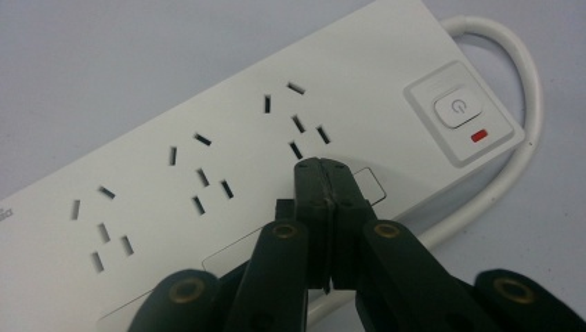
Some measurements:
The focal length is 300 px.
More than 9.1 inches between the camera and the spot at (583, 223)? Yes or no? no
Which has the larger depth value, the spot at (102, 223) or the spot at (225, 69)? the spot at (225, 69)
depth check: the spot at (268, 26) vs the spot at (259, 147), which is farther the spot at (268, 26)
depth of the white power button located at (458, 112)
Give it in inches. 4.7 inches
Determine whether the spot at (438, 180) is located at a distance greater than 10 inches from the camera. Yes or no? no
